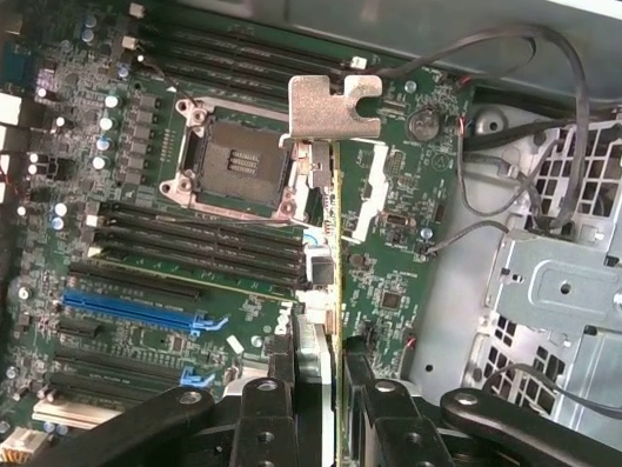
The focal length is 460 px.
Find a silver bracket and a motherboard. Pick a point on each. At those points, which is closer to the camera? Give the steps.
Silver bracket: pixel (550, 284), depth ~ 24.6 cm
Motherboard: pixel (180, 228), depth ~ 31.4 cm
Compare the depths: 24.6 < 31.4
Closer: silver bracket
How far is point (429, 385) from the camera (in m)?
0.351
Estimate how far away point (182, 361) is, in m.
0.327
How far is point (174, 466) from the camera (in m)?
0.094
